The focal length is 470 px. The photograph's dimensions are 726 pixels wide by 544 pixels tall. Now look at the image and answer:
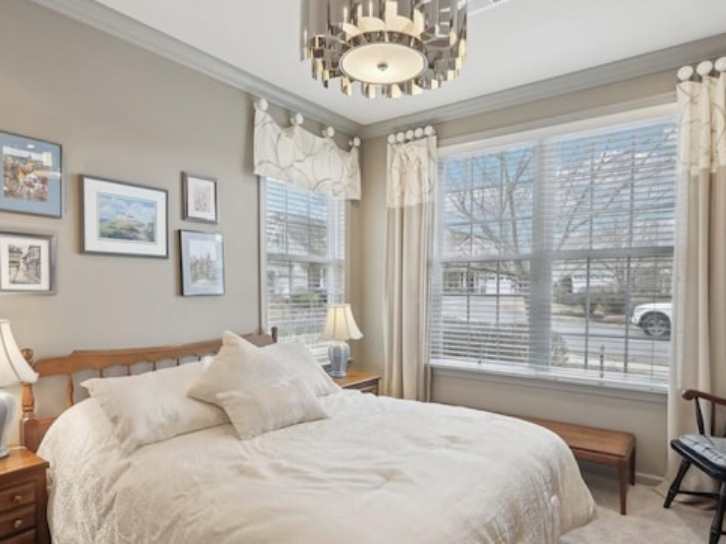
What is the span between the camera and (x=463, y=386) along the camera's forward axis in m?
3.95

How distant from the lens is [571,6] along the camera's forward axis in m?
2.53

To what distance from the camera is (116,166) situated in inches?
108

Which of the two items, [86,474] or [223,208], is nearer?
[86,474]

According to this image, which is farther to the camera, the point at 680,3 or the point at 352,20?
the point at 680,3

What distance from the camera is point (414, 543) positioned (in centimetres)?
130

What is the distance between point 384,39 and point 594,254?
242cm

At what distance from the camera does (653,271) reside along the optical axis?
316 cm

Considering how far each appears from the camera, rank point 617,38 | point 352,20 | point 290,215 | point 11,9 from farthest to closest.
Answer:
point 290,215 > point 617,38 > point 11,9 > point 352,20

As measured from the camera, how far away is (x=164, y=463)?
184 cm

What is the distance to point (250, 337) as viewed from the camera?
3.36 meters

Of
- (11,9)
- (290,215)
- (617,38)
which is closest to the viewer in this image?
(11,9)

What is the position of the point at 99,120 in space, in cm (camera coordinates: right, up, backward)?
(-147, 84, -266)

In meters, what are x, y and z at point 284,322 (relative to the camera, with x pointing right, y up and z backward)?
(-0.63, -0.41, -3.82)

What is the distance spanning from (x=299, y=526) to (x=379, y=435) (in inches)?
34.1

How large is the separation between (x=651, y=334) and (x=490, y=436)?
1.77m

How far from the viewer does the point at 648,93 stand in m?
3.12

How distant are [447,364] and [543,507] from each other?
217cm

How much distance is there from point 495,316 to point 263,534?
2882mm

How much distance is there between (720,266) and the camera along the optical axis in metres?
2.76

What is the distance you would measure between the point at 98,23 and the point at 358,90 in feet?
5.64

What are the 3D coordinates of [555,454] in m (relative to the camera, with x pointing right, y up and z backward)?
(0.89, -0.84, -2.12)

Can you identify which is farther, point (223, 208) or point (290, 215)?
point (290, 215)
